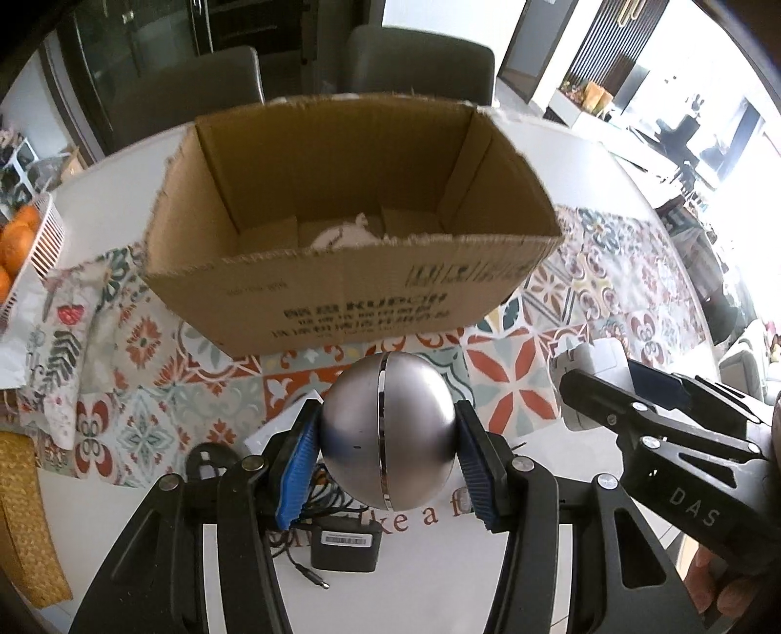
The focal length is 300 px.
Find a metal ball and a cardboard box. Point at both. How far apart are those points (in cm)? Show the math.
Metal ball: pixel (389, 412), depth ≈ 9.4 cm
Cardboard box: pixel (462, 214), depth ≈ 26.5 cm
Gap in the image plane ≈ 15.5 cm
Depth gap = 26.5 - 9.4 = 17.1 cm
Distance = sqrt(gap in the image plane^2 + depth gap^2) = sqrt(15.5^2 + 17.1^2) = 23.1 cm
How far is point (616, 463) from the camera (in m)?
0.25
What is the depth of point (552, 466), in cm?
24.6
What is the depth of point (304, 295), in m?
0.15
